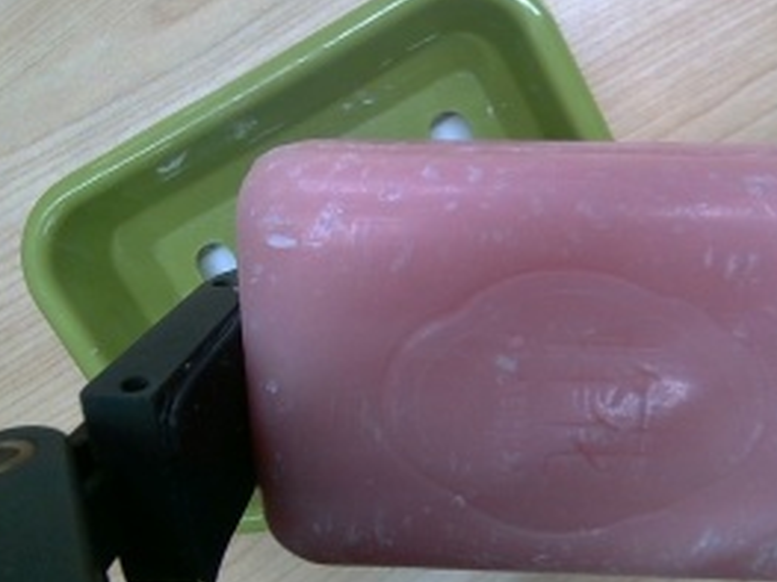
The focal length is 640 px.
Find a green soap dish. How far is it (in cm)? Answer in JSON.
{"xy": [447, 48], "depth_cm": 15.4}
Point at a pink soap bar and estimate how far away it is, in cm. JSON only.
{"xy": [583, 335], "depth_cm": 6.4}
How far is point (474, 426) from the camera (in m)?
0.069
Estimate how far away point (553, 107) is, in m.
0.141
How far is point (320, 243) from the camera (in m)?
0.062
